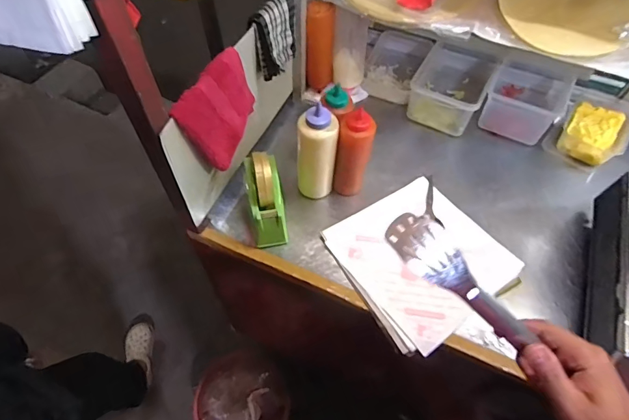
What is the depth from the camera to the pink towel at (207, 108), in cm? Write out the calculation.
Edge pixels: (241, 61), (180, 130)
Physical span parallel to the image plane ≈ 14.5 cm
Span in pixels = √((241 - 180)² + (130 - 61)²) = 92 px
Focal length ≈ 400 px
Distance from the camera = focal length · physical span / span in pixels = 400 · 14.5 / 92 = 63.0 cm
